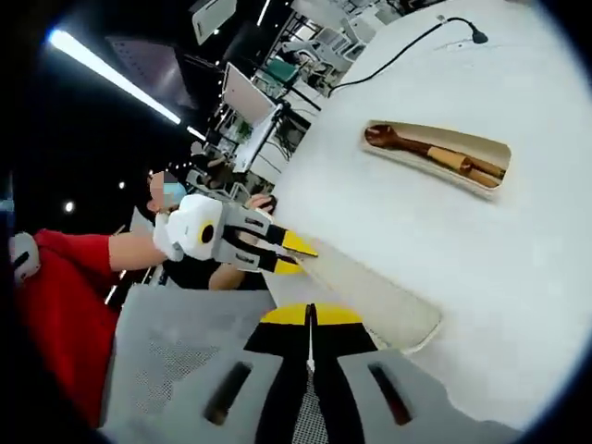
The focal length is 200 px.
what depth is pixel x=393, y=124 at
232 millimeters.
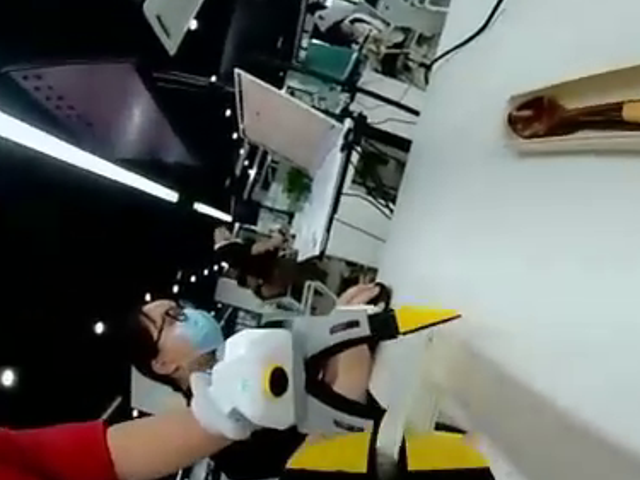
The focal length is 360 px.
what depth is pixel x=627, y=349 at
128 millimeters.
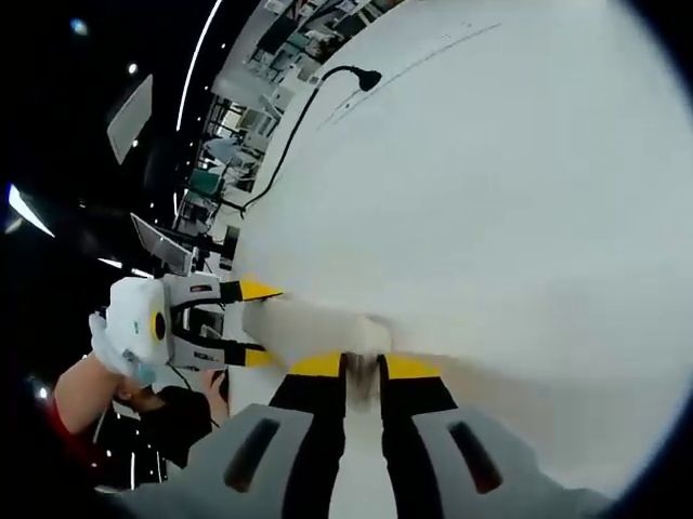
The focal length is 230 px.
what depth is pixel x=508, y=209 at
105 millimeters.
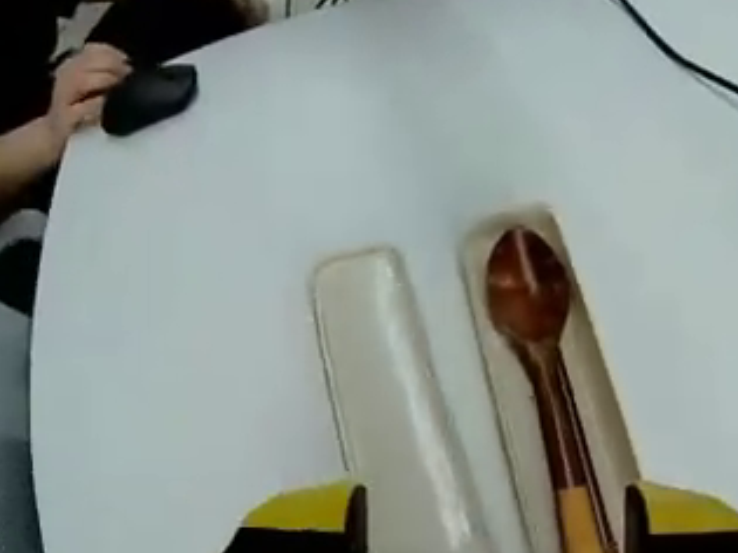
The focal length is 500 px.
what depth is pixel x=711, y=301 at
225 millimeters.
